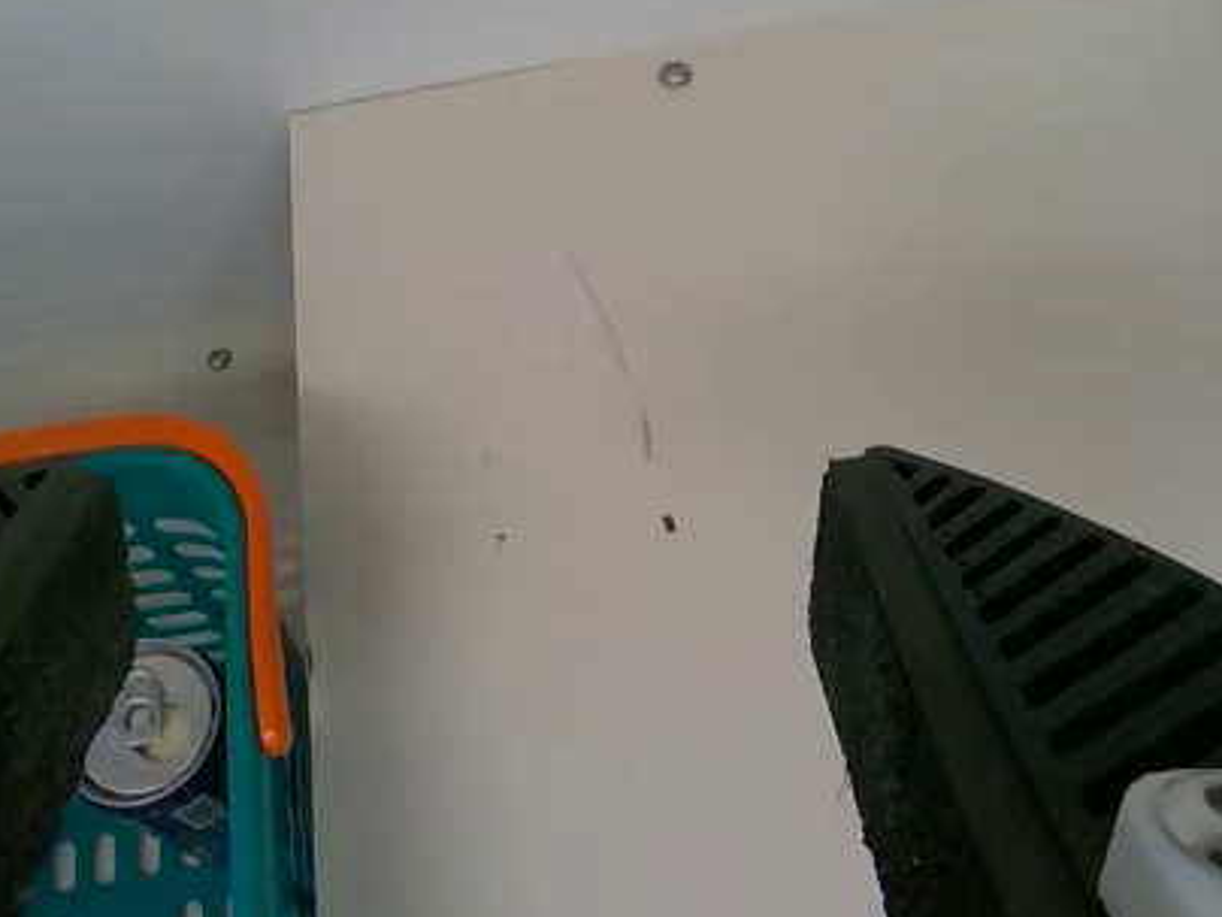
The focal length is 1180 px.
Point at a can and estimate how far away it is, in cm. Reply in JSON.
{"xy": [158, 758], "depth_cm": 36.9}
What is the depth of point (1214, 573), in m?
0.376
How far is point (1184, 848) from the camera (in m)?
0.065
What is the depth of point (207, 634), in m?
0.491
